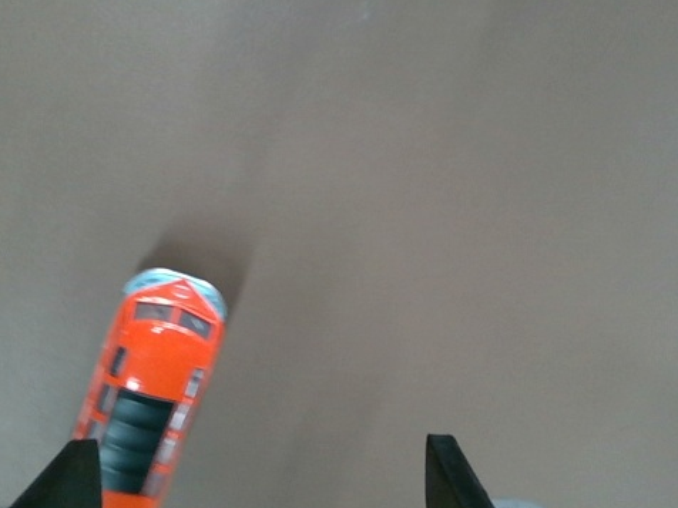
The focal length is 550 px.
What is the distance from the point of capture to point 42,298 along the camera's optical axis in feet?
0.866

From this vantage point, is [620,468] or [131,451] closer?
[131,451]

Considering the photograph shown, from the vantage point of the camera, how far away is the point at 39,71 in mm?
239

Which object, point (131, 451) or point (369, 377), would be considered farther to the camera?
point (369, 377)

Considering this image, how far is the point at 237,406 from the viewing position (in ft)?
0.995

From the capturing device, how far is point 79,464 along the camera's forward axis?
134 millimetres

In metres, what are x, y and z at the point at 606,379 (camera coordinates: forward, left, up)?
(0.359, -0.167, -0.078)

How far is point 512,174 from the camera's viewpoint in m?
0.308

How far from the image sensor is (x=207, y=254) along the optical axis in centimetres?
27.9

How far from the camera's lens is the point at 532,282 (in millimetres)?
328

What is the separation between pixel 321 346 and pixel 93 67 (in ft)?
0.598

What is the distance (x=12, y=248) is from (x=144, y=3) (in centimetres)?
13.2

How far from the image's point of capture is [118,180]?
0.850ft

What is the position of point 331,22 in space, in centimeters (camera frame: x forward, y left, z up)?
(26.5, 0.4, 11.3)

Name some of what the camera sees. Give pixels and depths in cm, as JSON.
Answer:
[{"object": "bus", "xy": [155, 403], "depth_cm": 23.7}]

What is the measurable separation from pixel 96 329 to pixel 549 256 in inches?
9.96

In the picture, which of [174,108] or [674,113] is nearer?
[174,108]

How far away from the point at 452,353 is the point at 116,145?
0.216 m
